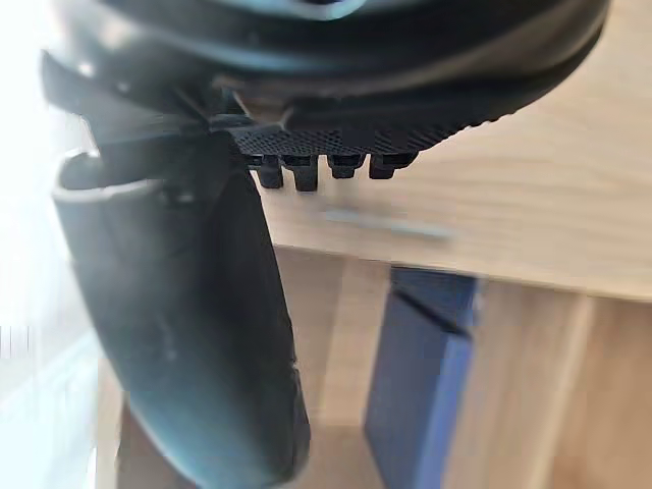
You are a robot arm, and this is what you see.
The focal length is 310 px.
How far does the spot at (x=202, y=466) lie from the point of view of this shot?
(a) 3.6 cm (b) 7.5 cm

b

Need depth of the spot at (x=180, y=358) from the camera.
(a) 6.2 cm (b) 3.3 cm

a

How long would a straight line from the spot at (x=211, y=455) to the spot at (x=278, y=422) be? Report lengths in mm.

17 mm

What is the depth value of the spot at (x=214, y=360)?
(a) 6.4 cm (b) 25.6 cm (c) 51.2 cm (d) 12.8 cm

a

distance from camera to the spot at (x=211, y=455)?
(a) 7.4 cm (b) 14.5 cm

a

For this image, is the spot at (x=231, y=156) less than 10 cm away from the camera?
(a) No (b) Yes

b

